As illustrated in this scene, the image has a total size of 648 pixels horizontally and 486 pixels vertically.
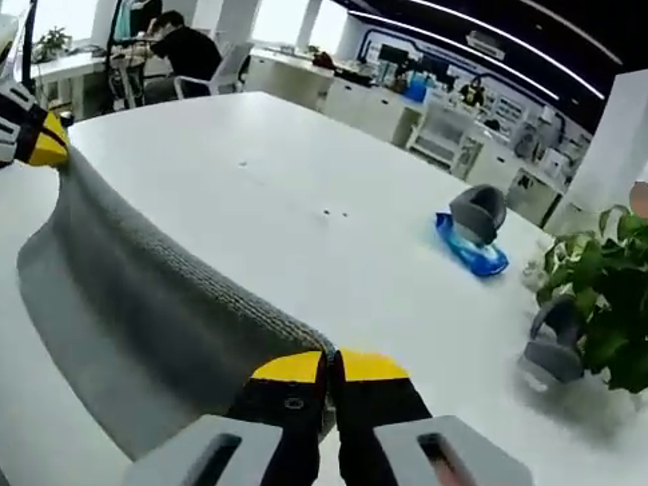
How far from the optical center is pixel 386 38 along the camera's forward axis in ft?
17.12

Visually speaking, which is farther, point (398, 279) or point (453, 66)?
point (453, 66)

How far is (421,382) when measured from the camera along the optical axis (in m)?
0.27

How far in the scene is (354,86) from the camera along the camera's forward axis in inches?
96.73

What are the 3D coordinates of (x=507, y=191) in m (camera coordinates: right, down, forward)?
(1.698, -0.451, 2.193)

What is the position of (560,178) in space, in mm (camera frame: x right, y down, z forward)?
(2914, -737, 2501)

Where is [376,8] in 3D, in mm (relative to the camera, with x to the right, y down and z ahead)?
(1234, -5399, 4793)

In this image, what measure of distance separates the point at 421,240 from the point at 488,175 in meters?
2.26

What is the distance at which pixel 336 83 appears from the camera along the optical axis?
2.53 meters

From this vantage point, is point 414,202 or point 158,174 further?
point 414,202

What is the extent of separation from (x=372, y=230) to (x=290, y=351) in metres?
0.37

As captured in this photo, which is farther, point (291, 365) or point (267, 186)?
point (267, 186)

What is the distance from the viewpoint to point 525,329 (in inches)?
14.86

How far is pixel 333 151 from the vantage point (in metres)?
0.71

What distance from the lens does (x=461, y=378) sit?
282mm

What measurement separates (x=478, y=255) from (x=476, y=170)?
87.46 inches

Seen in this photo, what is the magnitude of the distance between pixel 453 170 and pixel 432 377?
248.6 centimetres

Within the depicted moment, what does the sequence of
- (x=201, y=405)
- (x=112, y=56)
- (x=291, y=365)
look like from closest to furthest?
(x=291, y=365)
(x=201, y=405)
(x=112, y=56)

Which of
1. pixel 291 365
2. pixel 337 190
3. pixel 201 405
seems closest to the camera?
pixel 291 365

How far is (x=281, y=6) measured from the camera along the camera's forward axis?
161.28 inches

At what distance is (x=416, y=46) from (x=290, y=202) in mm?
6735

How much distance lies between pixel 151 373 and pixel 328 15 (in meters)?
7.10

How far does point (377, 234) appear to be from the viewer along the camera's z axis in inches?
18.38
